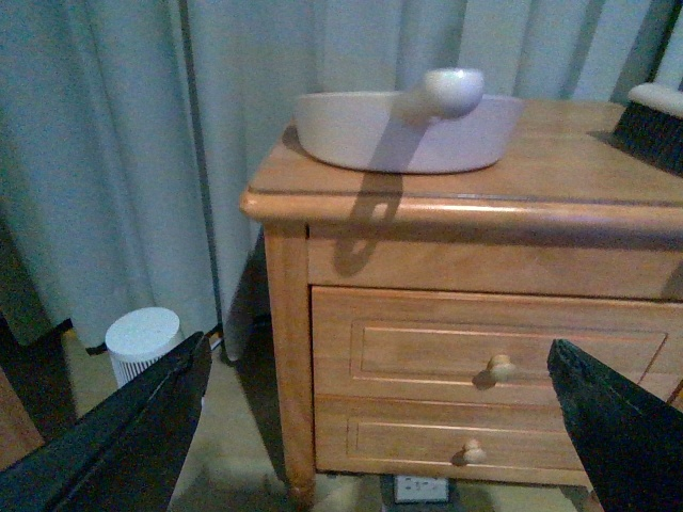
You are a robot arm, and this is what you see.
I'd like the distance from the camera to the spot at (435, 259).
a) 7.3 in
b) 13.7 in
b

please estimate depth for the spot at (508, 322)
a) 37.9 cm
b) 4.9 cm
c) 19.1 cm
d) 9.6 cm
a

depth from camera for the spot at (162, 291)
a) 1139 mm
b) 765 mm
b

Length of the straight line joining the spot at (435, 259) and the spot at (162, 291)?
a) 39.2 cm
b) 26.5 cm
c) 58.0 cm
c

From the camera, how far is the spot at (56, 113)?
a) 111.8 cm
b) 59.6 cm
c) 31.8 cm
b

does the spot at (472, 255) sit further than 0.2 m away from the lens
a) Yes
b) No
a

